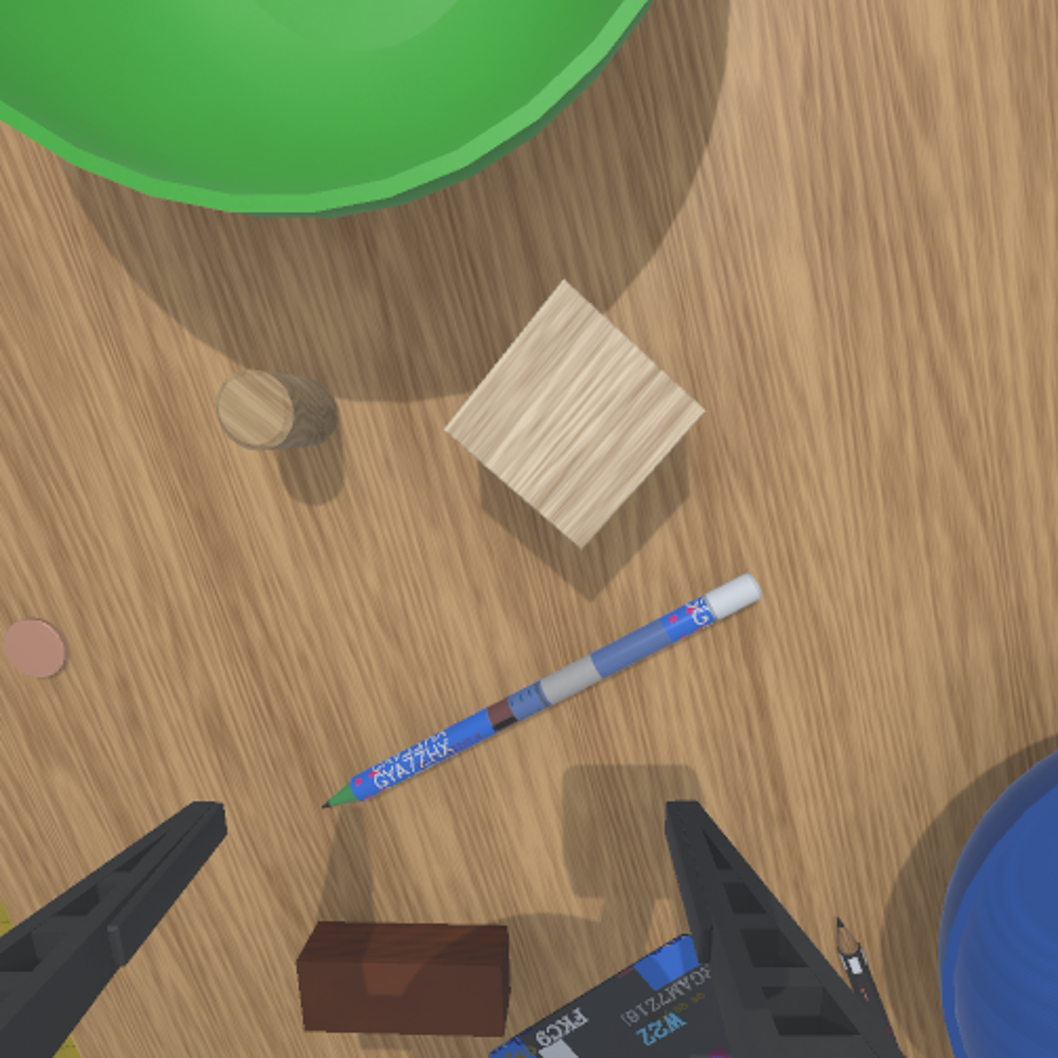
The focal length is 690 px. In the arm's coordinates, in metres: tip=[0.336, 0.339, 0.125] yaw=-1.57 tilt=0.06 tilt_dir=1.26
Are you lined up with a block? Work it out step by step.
Block: at (404, 979)
Where the gripper would land: (495, 688)
Error right in the picture: about -0.027 m
Error up in the picture: about -0.089 m
Picture right, in the arm's axes = (cos(yaw), sin(yaw)) = (cos(-1.57), sin(-1.57)) = (0.001, -1.000)
Picture up, in the arm's axes = (-sin(yaw), cos(yaw)) = (1.000, 0.001)
Move = error right * picture right + error up * picture up = -0.027 * (0.001, -1.000) + (-0.089) * (1.000, 0.001) = (-0.089, 0.027) m
Target = tip + move = (0.336, 0.339) + (-0.089, 0.027) = (0.247, 0.366) m
Length of the move = sqrt((-0.089)^2 + 0.027^2) = 0.093 m
Lined up (within 0.02 m)? 0.093 >= 0.02, so no
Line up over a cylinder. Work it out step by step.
Cylinder: at (276, 411)
Where the gripper would land: (495, 688)
Error right in the picture: about -0.046 m
Error up in the picture: about 0.080 m
Picture right, in the arm's axes = (cos(yaw), sin(yaw)) = (cos(-1.57), sin(-1.57)) = (0.001, -1.000)
Picture up, in the arm's axes = (-sin(yaw), cos(yaw)) = (1.000, 0.001)
Move = error right * picture right + error up * picture up = -0.046 * (0.001, -1.000) + 0.080 * (1.000, 0.001) = (0.080, 0.046) m
Target = tip + move = (0.336, 0.339) + (0.080, 0.046) = (0.416, 0.385) m
Length of the move = sqrt(0.080^2 + 0.046^2) = 0.092 m
Lined up to begin with (within 0.02 m)? 0.092 >= 0.02, so no
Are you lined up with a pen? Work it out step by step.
Pen: at (552, 688)
Where the gripper would land: (495, 688)
Error right in the picture: about 0.018 m
Error up in the picture: about 0.004 m
Picture right, in the arm's axes = (cos(yaw), sin(yaw)) = (cos(-1.57), sin(-1.57)) = (0.001, -1.000)
Picture up, in the arm's axes = (-sin(yaw), cos(yaw)) = (1.000, 0.001)
Move = error right * picture right + error up * picture up = 0.018 * (0.001, -1.000) + 0.004 * (1.000, 0.001) = (0.004, -0.018) m
Target = tip + move = (0.336, 0.339) + (0.004, -0.018) = (0.340, 0.321) m
Length of the move = sqrt(0.004^2 + (-0.018)^2) = 0.018 m
Lined up (within 0.02 m)? 0.018 < 0.02, so yes
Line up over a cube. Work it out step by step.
Cube: at (573, 415)
Where the gripper would land: (495, 688)
Error right in the picture: about 0.024 m
Error up in the picture: about 0.080 m
Picture right, in the arm's axes = (cos(yaw), sin(yaw)) = (cos(-1.57), sin(-1.57)) = (0.001, -1.000)
Picture up, in the arm's axes = (-sin(yaw), cos(yaw)) = (1.000, 0.001)
Move = error right * picture right + error up * picture up = 0.024 * (0.001, -1.000) + 0.080 * (1.000, 0.001) = (0.080, -0.024) m
Target = tip + move = (0.336, 0.339) + (0.080, -0.024) = (0.416, 0.315) m
Length of the move = sqrt(0.080^2 + (-0.024)^2) = 0.084 m
Lined up to begin with (within 0.02 m)? 0.084 >= 0.02, so no
